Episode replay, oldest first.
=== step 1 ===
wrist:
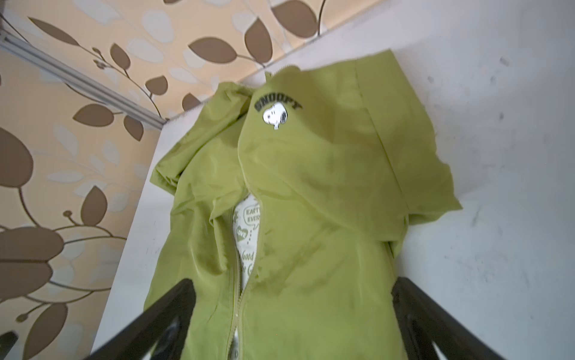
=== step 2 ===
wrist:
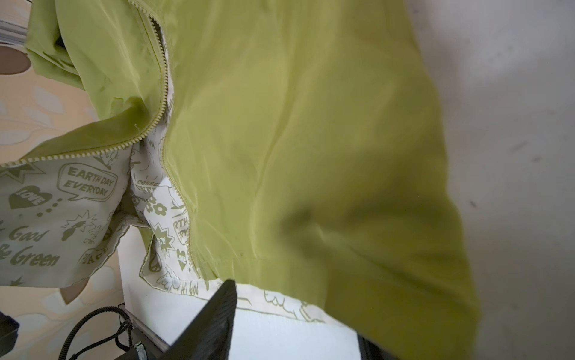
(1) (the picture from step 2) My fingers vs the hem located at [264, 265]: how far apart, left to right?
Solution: 1.9cm left
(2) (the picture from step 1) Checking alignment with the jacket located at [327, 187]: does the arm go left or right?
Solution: right
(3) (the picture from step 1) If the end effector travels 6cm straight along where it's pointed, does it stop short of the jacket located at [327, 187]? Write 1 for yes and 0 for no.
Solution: 1
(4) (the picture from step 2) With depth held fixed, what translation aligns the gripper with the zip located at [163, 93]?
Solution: 15.3cm left; 6.1cm up
